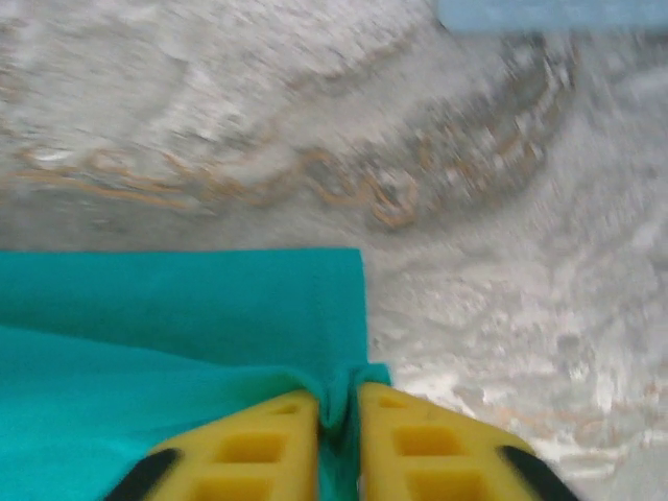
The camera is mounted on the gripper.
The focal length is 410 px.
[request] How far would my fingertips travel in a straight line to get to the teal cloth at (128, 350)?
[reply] roughly 8.3 centimetres
